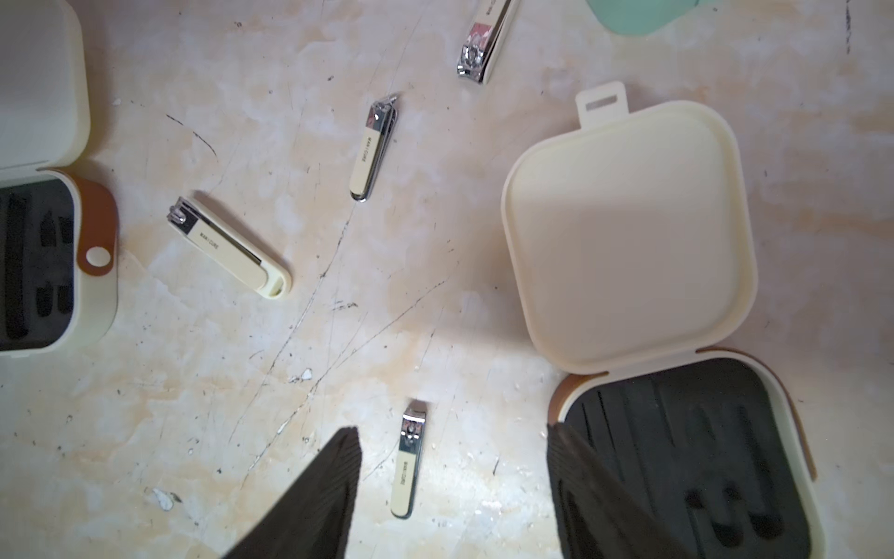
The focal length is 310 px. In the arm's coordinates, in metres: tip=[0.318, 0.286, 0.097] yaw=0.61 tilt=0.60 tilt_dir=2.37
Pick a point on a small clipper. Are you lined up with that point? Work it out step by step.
Small clipper: at (409, 465)
Spot straight below the gripper: (468, 391)
Gap right in the picture ≈ -0.032 m
Gap up in the picture ≈ -0.037 m
Picture right, in the arm's axes = (cos(yaw), sin(yaw)) = (cos(0.61), sin(0.61)) = (0.820, 0.573)
Picture up, in the arm's axes = (-sin(yaw), cos(yaw)) = (-0.573, 0.820)
Move = gap right × picture right + gap up × picture up = -0.032 × (0.820, 0.573) + (-0.037) × (-0.573, 0.820) = (-0.005, -0.049) m
Goal = tip + move = (0.318, 0.286) + (-0.005, -0.049) = (0.313, 0.237) m
Length of the move = √((-0.005)² + (-0.049)²) = 0.049 m
Lined up (within 0.02 m)? 0.049 ≥ 0.02, so no
